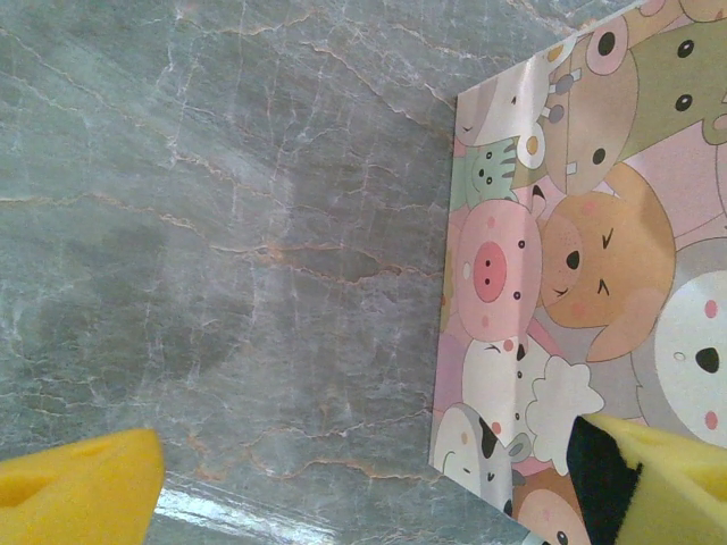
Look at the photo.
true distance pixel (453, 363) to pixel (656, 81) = 15.0 cm
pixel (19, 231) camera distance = 16.2 cm
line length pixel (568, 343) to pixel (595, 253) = 3.6 cm
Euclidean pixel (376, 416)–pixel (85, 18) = 21.6 cm
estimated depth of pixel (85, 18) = 16.9 cm
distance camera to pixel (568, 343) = 17.3 cm
